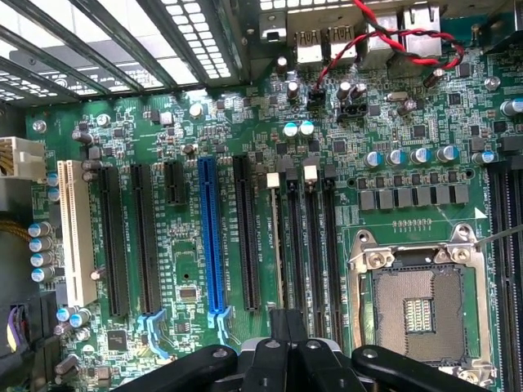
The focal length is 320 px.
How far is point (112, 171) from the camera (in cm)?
19.2
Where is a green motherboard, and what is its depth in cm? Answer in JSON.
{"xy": [304, 218], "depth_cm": 18.9}
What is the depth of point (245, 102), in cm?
19.2
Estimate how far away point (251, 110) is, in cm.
19.3
